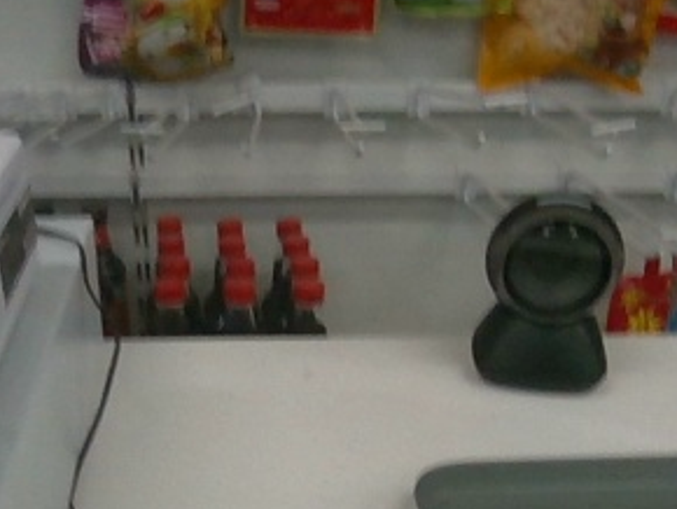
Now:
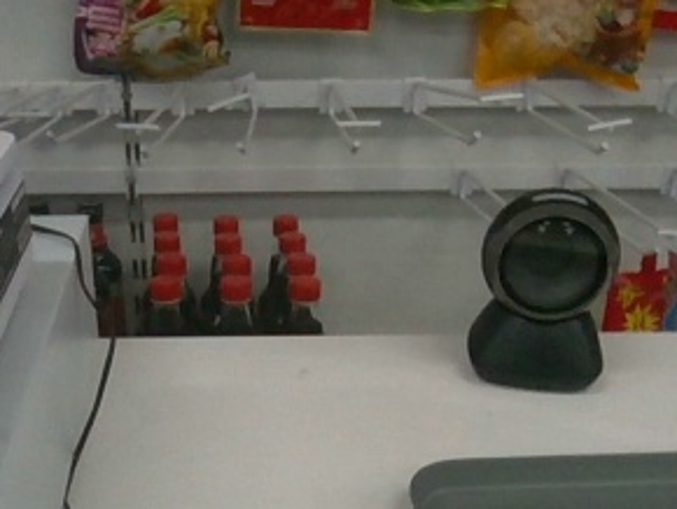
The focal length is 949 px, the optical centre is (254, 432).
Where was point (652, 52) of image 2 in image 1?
[656, 56]
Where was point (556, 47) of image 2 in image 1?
[560, 51]
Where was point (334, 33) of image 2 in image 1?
[338, 37]
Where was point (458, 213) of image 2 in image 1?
[462, 217]
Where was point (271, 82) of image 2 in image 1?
[275, 86]
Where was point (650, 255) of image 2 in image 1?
[653, 259]
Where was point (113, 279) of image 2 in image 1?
[117, 281]
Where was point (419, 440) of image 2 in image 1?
[423, 442]
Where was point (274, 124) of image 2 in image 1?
[278, 128]
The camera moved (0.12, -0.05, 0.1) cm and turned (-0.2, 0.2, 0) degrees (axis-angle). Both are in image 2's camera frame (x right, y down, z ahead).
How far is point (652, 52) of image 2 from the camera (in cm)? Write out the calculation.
Same point in image 1: (656, 56)
Lens distortion: small
Without the rotation = (656, 56) rotated by (0.2, -0.2, 0) degrees = (653, 53)
Disparity in x = 653 - 652 = 1 px, too small to triangulate
Estimated depth ≈ 103.8 cm
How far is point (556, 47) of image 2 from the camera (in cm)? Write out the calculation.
Same point in image 1: (560, 51)
Lens distortion: small
Without the rotation = (560, 51) rotated by (0.2, -0.2, 0) degrees = (557, 48)
Disparity in x = 557 - 556 = 1 px, too small to triangulate
Estimated depth ≈ 99.5 cm
